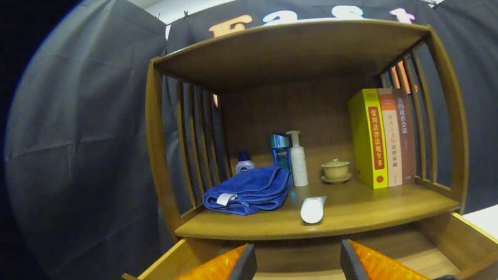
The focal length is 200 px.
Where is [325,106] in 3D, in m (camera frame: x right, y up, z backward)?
(0.235, 0.124, -0.584)

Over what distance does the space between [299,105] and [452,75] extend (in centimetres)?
46.2

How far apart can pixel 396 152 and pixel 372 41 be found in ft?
0.959

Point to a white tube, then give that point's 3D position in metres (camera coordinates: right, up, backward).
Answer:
[313, 209], at (0.108, -0.137, -0.310)

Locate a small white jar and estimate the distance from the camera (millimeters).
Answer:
(244, 163), 643 millimeters

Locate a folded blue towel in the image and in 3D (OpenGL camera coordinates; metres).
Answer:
(249,190), at (-0.001, -0.131, -0.446)

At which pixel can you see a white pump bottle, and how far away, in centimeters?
(299,159), 57.1 centimeters

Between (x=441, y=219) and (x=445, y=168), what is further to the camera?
(x=445, y=168)

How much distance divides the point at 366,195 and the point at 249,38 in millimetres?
443

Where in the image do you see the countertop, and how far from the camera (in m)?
(391,204), 0.291 m

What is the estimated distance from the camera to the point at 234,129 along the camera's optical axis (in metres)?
0.679

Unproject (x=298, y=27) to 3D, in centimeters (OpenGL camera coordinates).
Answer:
(6.6, 21.5, -27.1)

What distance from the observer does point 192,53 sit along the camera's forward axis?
1.109ft

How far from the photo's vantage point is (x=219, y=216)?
0.413m

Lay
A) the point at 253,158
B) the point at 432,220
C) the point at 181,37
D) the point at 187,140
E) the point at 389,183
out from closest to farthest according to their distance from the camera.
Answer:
the point at 432,220
the point at 389,183
the point at 187,140
the point at 253,158
the point at 181,37

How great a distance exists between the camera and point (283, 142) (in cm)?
59.3

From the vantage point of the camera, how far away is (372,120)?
0.393m

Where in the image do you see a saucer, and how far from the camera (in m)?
[336, 182], 0.513 m

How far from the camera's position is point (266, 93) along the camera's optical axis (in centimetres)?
64.4

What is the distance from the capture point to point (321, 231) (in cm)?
27.1

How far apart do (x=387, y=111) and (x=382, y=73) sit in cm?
20.4

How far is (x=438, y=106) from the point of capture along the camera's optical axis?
1.906 ft
